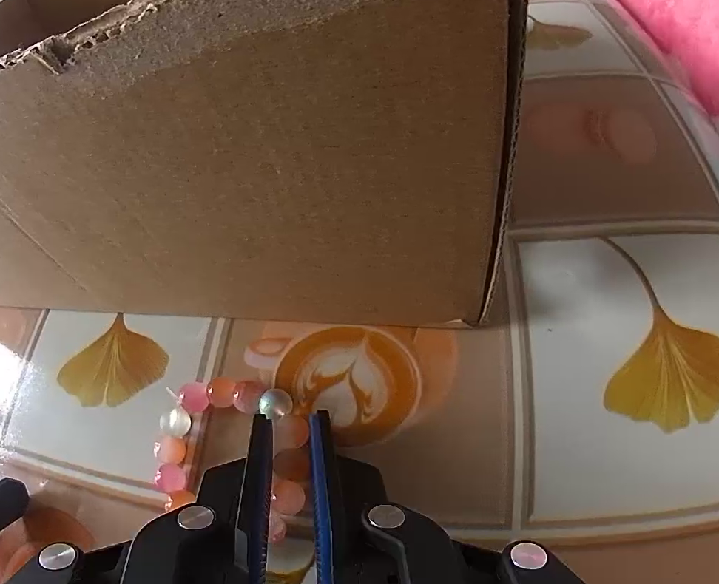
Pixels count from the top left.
What distance separates pixel 552,268 from the camera? Give it in cm. No need to be exact. Answer in JSON. Answer: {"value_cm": 14}
Using depth, how far is pixel 88,157 from pixel 383,166? Give it in cm. No need to be exact. Answer in JSON. Answer: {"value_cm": 7}
quick q: pixel 541,1 under 12 centimetres from the cam? Answer in JSON. Answer: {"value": false}
